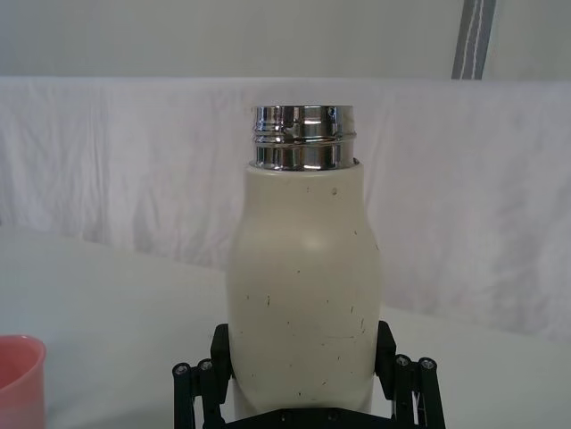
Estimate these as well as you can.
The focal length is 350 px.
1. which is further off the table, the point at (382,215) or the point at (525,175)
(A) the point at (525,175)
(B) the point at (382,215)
A
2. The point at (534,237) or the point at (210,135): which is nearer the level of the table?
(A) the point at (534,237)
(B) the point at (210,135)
A
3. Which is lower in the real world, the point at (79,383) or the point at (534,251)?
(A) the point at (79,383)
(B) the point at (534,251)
A
